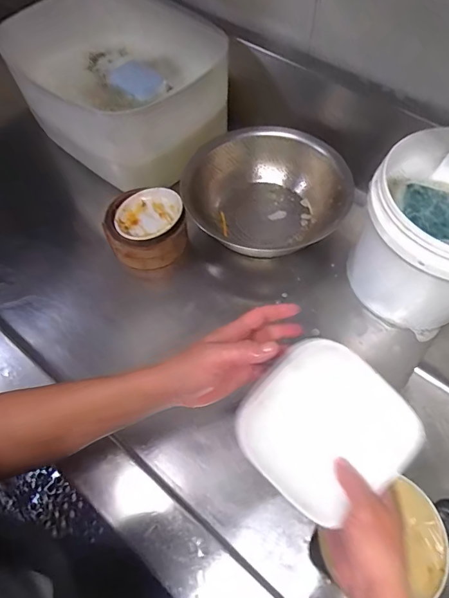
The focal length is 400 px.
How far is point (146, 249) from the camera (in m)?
0.631
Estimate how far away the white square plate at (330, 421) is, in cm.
40.9
